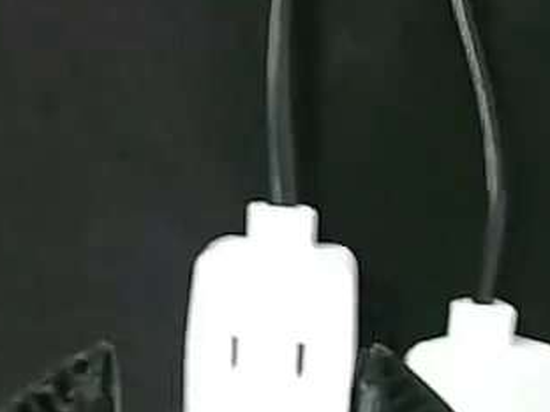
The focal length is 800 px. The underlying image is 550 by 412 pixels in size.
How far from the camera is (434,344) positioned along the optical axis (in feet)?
0.50

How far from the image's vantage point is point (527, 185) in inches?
6.25

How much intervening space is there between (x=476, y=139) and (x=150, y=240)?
0.07m

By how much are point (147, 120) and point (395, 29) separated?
0.05 metres

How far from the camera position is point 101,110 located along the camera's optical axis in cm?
15.1

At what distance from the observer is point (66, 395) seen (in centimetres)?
11.4

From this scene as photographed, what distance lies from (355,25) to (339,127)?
0.73 inches

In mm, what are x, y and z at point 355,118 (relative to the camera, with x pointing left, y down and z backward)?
(-15, -16, -155)

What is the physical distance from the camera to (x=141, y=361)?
0.519ft

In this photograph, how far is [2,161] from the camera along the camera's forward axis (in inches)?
5.95

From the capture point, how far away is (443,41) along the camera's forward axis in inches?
6.05

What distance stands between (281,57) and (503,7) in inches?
1.60

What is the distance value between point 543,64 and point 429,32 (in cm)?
2.2

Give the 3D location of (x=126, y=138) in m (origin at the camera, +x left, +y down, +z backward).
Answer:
(0.028, -0.013, -0.152)

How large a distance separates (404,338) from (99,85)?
0.08 meters

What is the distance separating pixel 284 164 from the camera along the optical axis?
15.2cm

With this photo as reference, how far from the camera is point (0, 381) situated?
6.18 inches

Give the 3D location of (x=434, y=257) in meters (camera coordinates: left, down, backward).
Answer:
(-0.031, 0.010, -0.160)
